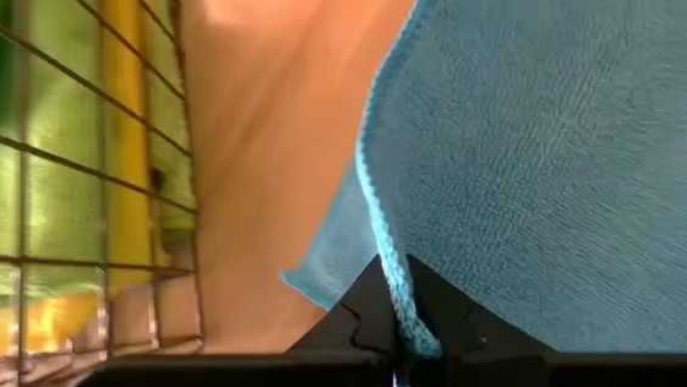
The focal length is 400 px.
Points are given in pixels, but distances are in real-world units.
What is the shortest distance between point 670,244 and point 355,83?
13.7cm

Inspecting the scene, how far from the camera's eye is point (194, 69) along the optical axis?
8.29 inches

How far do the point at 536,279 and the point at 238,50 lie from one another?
0.568 feet

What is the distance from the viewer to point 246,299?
0.178 metres

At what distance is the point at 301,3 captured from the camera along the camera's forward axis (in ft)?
0.650

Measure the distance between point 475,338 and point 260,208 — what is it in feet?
0.452

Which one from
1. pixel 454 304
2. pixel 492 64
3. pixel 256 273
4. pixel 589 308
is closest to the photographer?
pixel 454 304

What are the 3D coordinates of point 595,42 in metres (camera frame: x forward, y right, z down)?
(0.149, 0.098, -0.059)

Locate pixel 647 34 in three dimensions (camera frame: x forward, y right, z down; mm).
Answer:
(145, 116, -60)

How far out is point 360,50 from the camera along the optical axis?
0.183 m

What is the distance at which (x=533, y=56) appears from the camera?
0.503 ft

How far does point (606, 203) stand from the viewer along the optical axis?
0.453 feet

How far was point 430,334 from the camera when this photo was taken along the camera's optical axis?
0.224ft

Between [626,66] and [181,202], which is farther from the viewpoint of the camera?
[181,202]

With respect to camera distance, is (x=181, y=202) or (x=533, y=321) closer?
(x=533, y=321)

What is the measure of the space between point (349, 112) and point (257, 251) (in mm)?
75

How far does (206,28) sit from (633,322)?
0.758ft

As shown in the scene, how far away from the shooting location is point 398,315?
77mm

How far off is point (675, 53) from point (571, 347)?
11.5 centimetres

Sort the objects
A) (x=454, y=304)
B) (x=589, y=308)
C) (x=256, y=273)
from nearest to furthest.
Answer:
1. (x=454, y=304)
2. (x=589, y=308)
3. (x=256, y=273)

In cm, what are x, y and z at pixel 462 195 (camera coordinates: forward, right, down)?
(15.0, 4.6, 0.1)

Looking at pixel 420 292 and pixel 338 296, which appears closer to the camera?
pixel 420 292

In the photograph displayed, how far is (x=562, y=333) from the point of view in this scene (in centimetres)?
13.3
